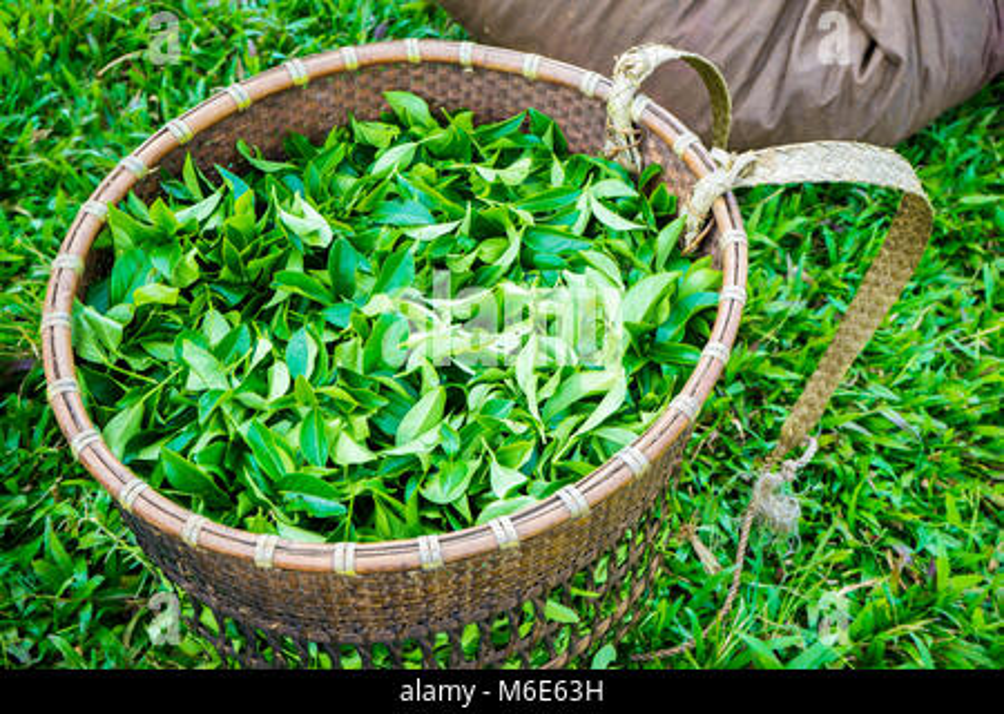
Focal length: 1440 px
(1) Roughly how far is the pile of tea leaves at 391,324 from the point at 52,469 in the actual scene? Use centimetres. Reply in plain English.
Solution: Just about 36.1 cm.
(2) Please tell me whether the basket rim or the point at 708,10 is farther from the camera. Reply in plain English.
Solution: the point at 708,10
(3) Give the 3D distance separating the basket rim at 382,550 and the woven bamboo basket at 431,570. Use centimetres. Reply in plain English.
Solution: Estimated: 3.2 cm.
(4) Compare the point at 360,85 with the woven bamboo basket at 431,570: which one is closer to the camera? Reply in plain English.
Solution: Should be the woven bamboo basket at 431,570.
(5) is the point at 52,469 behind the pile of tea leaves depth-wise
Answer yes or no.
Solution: yes
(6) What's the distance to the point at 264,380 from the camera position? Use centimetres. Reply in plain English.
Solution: About 96.3 cm.
